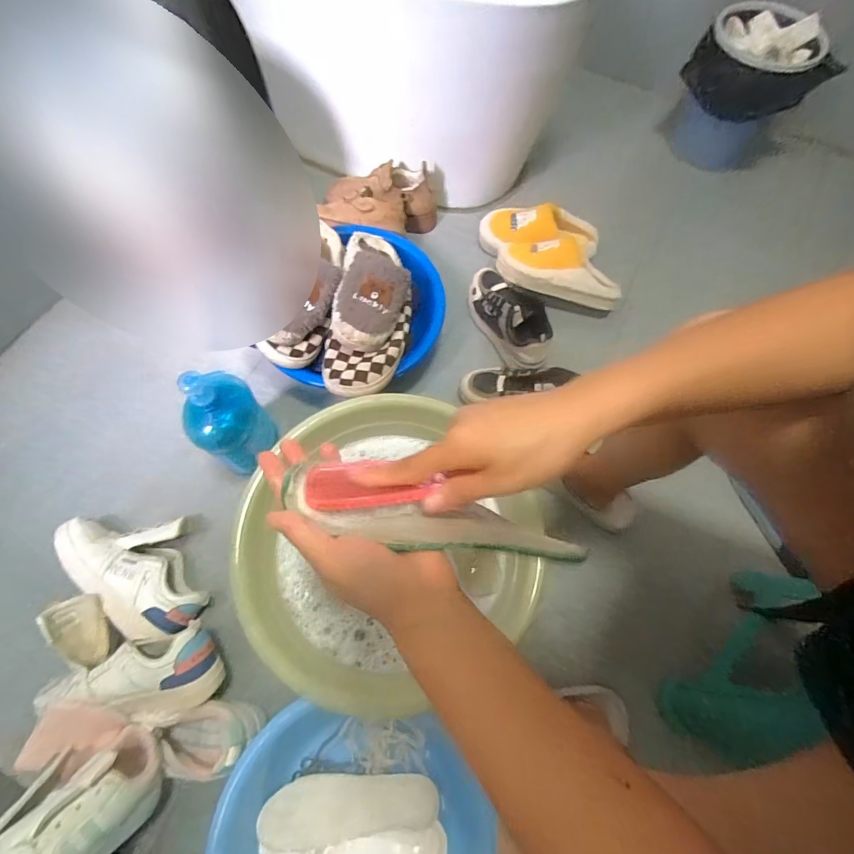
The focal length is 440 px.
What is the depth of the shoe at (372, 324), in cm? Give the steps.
Edge pixels: (378, 236), (346, 397)
Physical span across the line of sight: about 27.0 cm
Span in pixels = sqrt((378 - 346)^2 + (397 - 236)^2) = 164 px
Depth = focal length * physical span / span in pixels = 440 * 27.0 / 164 = 72.4 cm
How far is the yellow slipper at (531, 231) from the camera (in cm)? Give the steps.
Edge pixels: (478, 228), (597, 230)
Physical span across the line of sight: about 25.0 cm
Span in pixels = sqrt((597 - 478)^2 + (230 - 228)^2) = 119 px
Depth = focal length * physical span / span in pixels = 440 * 25.0 / 119 = 92.4 cm
